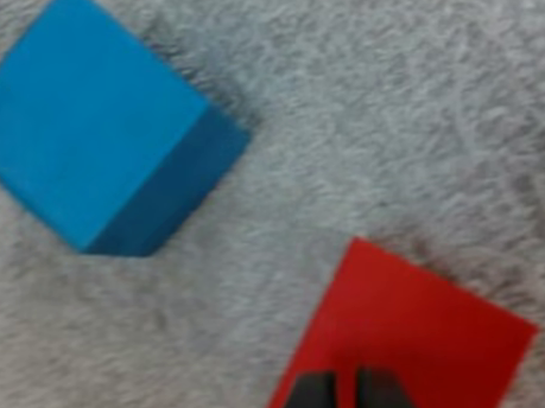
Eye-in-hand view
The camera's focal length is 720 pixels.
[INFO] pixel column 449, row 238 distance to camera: 16 centimetres
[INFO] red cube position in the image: column 420, row 332
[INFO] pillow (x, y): pillow not found
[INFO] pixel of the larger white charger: no larger white charger in view
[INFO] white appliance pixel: not in the image
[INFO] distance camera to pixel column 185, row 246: 17 centimetres
